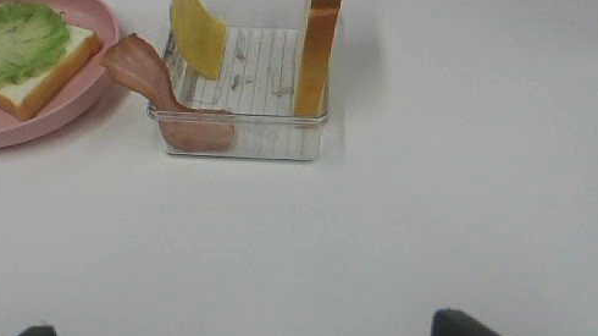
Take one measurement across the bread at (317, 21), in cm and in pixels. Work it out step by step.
Actual size ~ 2.1 cm
Edge pixels: (305, 19), (335, 25)
Size in pixels = sqrt((335 - 305)**2 + (25 - 19)**2) = 31 px
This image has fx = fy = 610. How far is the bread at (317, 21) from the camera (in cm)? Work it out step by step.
Distance from the camera = focal length * actual size / size in pixels = 610 * 2.1 / 31 = 41.3 cm
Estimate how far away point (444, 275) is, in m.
0.400
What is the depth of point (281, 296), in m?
0.395
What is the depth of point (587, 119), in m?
0.487
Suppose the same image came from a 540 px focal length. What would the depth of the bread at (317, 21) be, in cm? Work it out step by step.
Distance from the camera = focal length * actual size / size in pixels = 540 * 2.1 / 31 = 36.6 cm
